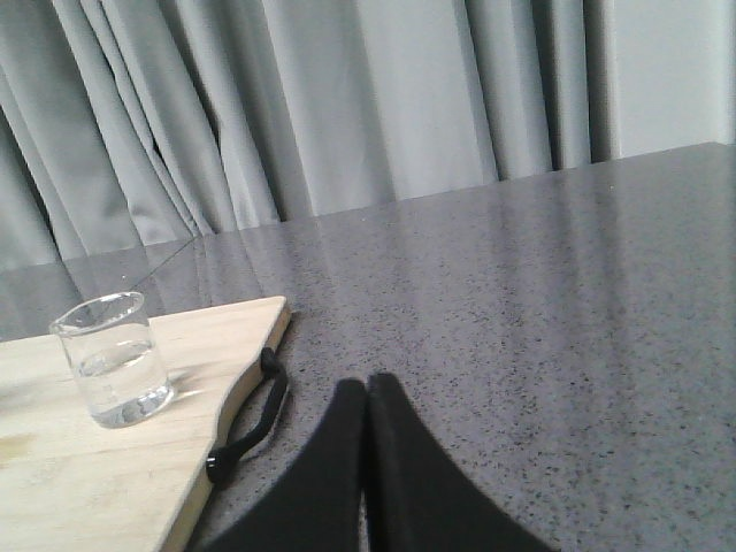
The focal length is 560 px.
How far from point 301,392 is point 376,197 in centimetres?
45.4

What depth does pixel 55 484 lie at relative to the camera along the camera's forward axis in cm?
26.5

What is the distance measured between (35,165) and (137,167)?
0.481ft

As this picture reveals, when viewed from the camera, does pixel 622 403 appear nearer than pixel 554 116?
Yes

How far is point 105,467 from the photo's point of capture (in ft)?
0.89

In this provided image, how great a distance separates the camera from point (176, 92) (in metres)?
0.72

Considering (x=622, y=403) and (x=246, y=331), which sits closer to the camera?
(x=622, y=403)

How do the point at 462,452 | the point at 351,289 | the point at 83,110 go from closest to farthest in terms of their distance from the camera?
1. the point at 462,452
2. the point at 351,289
3. the point at 83,110

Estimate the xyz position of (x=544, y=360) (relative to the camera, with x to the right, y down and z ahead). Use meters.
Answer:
(0.095, 0.053, 0.310)

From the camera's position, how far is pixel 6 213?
0.79m

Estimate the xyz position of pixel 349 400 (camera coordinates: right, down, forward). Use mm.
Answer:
(-4, 24, 100)

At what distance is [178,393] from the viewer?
12.79 inches

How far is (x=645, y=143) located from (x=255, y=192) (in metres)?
0.49

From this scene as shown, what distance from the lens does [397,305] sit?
42.1cm

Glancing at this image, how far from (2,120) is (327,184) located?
0.45 metres

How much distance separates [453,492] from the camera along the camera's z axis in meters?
0.07

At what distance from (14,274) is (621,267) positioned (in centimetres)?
77.7

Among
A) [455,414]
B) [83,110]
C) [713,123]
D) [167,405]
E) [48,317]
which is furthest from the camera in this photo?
[83,110]

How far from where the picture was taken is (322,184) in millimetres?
737

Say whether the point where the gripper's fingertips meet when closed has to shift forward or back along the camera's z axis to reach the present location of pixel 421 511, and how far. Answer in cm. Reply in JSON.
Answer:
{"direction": "back", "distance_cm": 4.8}

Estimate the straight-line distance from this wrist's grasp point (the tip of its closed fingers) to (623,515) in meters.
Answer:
0.14

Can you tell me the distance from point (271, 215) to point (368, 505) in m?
0.68

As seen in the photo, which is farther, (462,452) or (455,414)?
(455,414)

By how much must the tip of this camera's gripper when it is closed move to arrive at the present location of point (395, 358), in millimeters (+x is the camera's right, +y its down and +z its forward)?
(13, 27, 230)

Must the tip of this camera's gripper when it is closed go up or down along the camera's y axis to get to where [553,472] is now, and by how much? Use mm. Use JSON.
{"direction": "down", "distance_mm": 53}

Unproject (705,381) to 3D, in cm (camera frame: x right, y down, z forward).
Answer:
(15.6, 5.5, 26.7)

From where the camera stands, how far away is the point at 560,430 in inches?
10.05
